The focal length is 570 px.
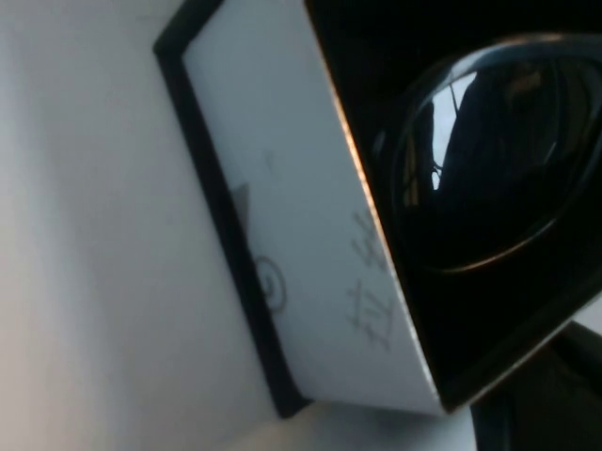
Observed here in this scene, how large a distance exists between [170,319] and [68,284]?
17mm

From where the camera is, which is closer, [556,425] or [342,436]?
[556,425]

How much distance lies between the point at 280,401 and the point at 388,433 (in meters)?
0.03

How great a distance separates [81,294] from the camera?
9.0 centimetres

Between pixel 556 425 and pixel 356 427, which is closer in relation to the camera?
pixel 556 425

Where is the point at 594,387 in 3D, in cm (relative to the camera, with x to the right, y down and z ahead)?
(4.4, 2.3, 8.4)

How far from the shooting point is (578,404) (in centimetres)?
7.5

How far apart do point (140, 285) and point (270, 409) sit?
0.03 meters

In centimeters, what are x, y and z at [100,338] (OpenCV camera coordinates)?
(-3.1, 1.7, 9.0)

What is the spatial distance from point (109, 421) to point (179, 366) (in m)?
0.01

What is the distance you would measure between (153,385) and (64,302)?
0.064ft

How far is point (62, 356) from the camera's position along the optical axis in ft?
0.28

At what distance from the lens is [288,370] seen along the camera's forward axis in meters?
0.10

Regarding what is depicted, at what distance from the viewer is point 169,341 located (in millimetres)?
95

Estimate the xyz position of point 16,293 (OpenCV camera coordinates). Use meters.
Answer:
(-0.042, 0.009, 0.085)

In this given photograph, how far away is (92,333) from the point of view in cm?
9.0

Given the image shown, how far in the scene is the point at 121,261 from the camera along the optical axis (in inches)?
3.70

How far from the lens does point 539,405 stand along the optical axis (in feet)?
0.24

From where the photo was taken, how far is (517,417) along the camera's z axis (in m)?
0.07

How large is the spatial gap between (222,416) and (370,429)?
31 millimetres
